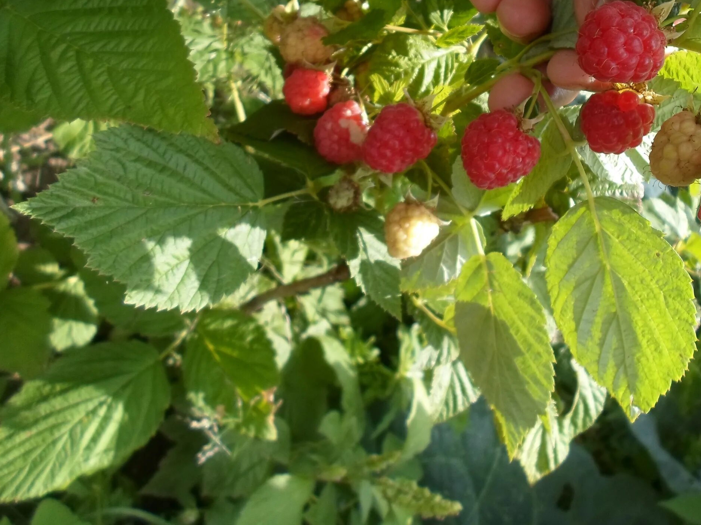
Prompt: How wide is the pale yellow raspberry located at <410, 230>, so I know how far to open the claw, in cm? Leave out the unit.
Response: 1.3

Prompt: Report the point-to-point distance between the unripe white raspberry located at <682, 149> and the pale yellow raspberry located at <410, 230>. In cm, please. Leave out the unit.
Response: 6.4

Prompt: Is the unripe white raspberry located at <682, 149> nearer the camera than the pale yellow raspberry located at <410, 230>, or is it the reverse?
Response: unripe white raspberry

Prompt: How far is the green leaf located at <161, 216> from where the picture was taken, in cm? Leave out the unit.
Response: 20.4

